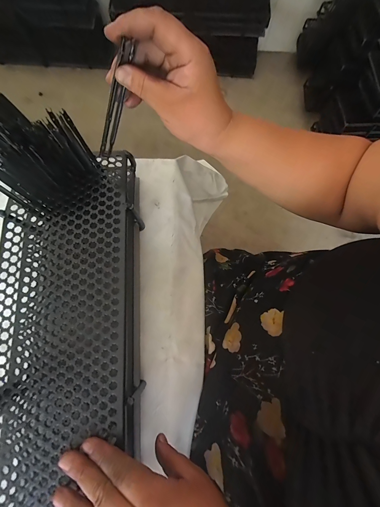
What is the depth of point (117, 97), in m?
0.26
